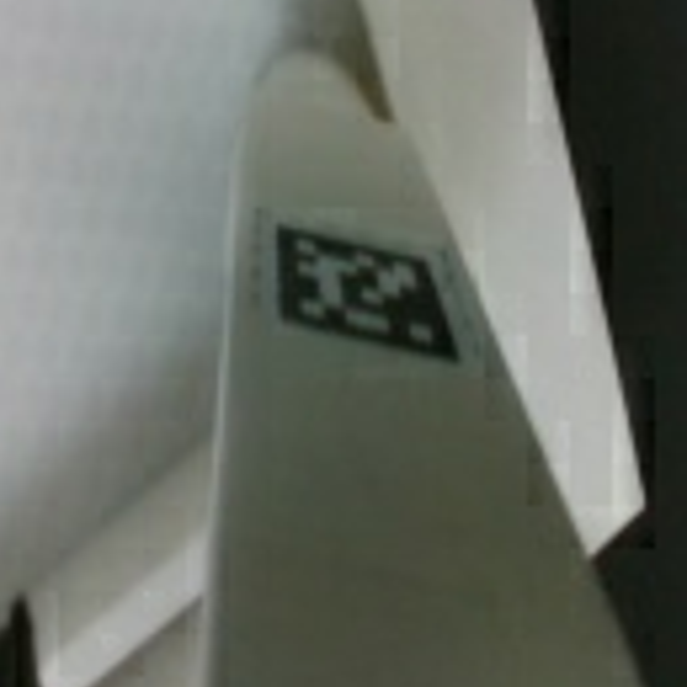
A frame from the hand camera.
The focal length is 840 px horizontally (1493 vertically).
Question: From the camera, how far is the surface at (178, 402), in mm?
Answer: 184

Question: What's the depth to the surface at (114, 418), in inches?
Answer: 7.2

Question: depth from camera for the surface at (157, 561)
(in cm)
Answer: 17.7

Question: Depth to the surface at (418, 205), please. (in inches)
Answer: 5.0

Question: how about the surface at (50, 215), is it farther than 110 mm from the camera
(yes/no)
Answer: Yes

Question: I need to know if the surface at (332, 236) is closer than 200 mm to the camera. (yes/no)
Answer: Yes

